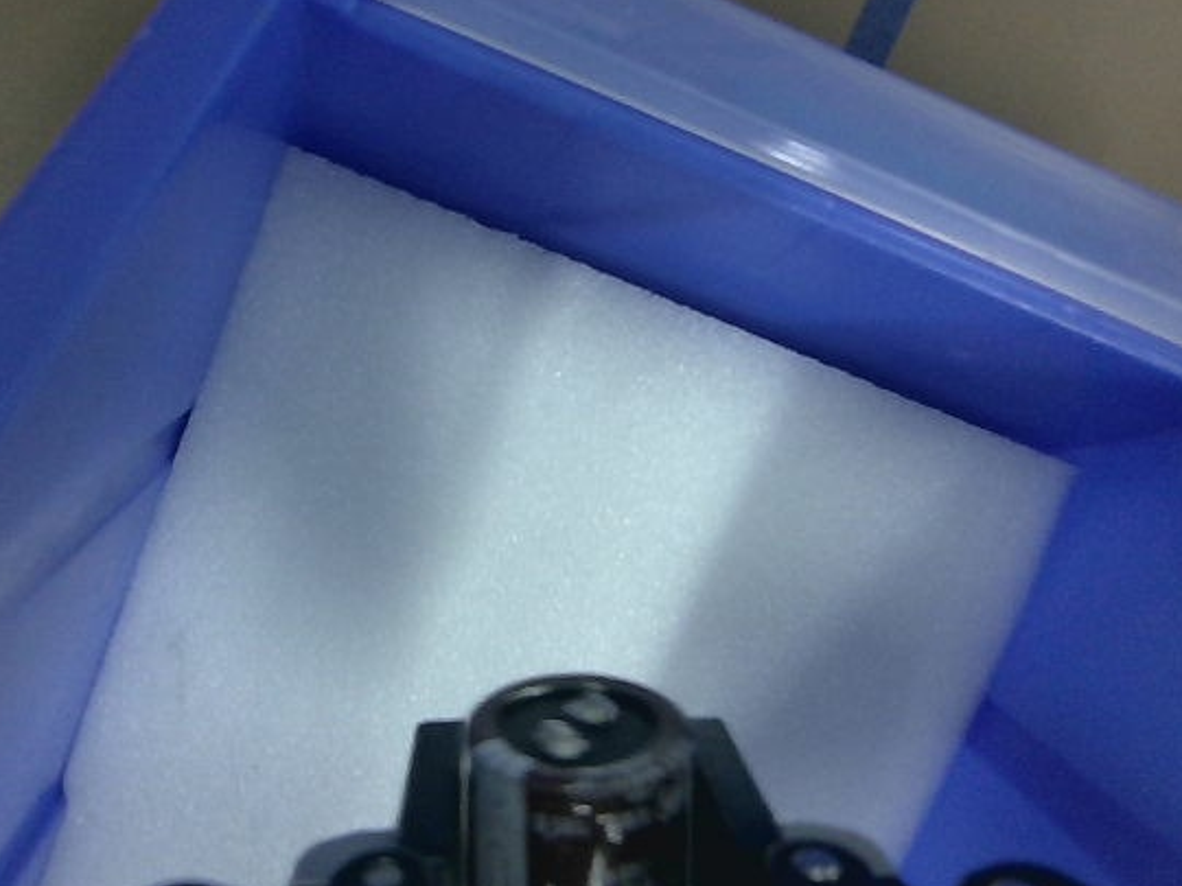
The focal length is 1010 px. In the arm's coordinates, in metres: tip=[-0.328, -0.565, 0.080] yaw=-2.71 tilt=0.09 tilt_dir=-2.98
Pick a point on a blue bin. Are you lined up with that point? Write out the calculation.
Blue bin: pixel (121, 320)
Going straight down, the gripper lands at: (523, 636)
Gap right in the image ~ -0.064 m
Gap up in the image ~ 0.074 m
Image right, in the arm's axes = (cos(yaw), sin(yaw)) = (cos(-2.71), sin(-2.71)) = (-0.908, -0.418)
Image up, in the arm's axes = (-sin(yaw), cos(yaw)) = (0.418, -0.908)
Move = gap right * image right + gap up * image up = -0.064 * (-0.908, -0.418) + 0.074 * (0.418, -0.908) = (0.089, -0.040) m
New position = tip + move = (-0.328, -0.565) + (0.089, -0.040) = (-0.239, -0.605) m
Distance to move = sqrt(0.089**2 + (-0.040)**2) = 0.098 m
Lined up (within 0.02 m)? 0.098 >= 0.02, so no
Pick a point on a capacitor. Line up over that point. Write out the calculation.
Capacitor: pixel (578, 812)
Going straight down, the gripper lands at: (523, 636)
Gap right in the image ~ -0.006 m (measured parallel to the ground, though from here the point appears right of the landing spot)
Gap up in the image ~ 0.016 m (measured parallel to the ground, though from here the point appears below the landing spot)
Image right, in the arm's axes = (cos(yaw), sin(yaw)) = (cos(-2.71), sin(-2.71)) = (-0.908, -0.418)
Image up, in the arm's axes = (-sin(yaw), cos(yaw)) = (0.418, -0.908)
Move = gap right * image right + gap up * image up = -0.006 * (-0.908, -0.418) + 0.016 * (0.418, -0.908) = (0.012, -0.012) m
New position = tip + move = (-0.328, -0.565) + (0.012, -0.012) = (-0.316, -0.577) m
Distance to move = sqrt(0.012**2 + (-0.012)**2) = 0.017 m
Lined up to begin with (within 0.02 m)? 0.017 < 0.02, so yes
